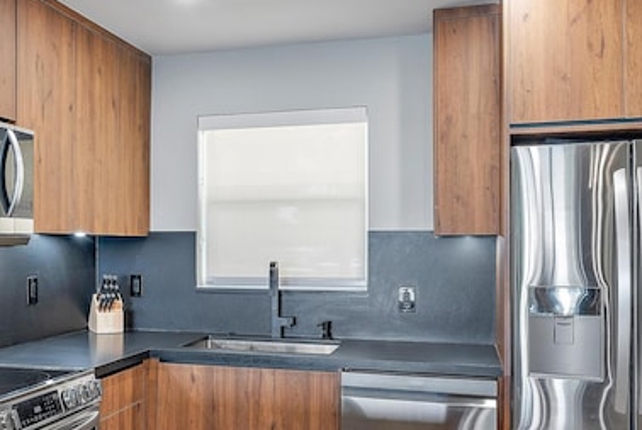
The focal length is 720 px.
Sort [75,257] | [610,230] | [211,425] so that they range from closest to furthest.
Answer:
[610,230] → [211,425] → [75,257]

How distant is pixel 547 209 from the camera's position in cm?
266

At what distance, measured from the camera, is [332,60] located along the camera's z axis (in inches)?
146

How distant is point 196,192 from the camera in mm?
3834

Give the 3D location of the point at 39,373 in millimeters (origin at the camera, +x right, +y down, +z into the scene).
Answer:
(-1016, 571, 2509)

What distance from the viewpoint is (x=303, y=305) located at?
3.68 metres

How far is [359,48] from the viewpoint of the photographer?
3666mm

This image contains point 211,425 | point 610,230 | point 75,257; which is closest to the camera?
point 610,230

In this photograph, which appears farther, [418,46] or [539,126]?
[418,46]

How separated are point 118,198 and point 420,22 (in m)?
1.65

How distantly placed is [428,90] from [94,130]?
1598 millimetres

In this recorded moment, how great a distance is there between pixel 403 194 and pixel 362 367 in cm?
100

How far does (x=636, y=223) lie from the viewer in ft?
8.53

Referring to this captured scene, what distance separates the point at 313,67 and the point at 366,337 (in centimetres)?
138

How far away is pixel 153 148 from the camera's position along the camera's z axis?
3.88m

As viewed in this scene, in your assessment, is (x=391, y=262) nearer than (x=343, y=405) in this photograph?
No

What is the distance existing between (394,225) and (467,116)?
2.20 ft

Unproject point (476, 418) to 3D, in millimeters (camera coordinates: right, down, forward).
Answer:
(598, 792, 2849)

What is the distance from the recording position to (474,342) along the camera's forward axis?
3.49m

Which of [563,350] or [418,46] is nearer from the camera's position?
[563,350]

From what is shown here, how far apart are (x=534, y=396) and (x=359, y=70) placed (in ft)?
5.88

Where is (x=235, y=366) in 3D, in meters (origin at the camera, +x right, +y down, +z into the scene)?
(-0.37, 0.66, 3.09)

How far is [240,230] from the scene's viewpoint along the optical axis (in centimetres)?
381
